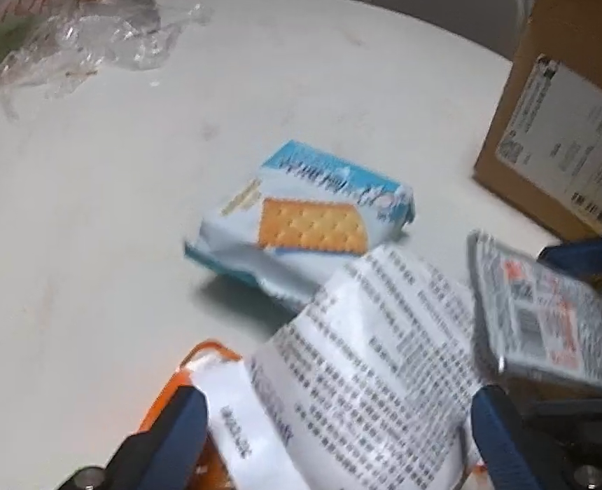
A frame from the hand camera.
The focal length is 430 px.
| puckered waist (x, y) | puckered waist not found |
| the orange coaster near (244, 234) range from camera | orange coaster not found |
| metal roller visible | no |
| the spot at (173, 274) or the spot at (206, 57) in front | the spot at (173, 274) |
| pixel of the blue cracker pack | (306, 223) |
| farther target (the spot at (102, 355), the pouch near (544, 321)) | the spot at (102, 355) |
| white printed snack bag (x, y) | (376, 363) |
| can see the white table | yes |
